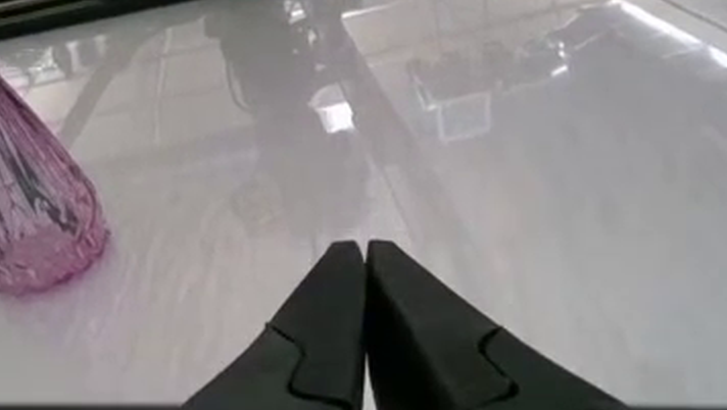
depth at point (668, 164) ... 34.5 centimeters
point (409, 45) depth ... 50.7 centimeters
point (495, 231) depth ... 32.1 centimeters
point (615, 282) camera range ... 28.5 centimeters
point (417, 366) z distance from camera ... 7.4 centimeters
farthest of point (297, 219) and point (148, 384) ... point (297, 219)
3D distance between point (297, 219) and point (417, 366) ... 27.6 centimeters
direct distance point (668, 164)–point (148, 384) ... 27.0 centimeters
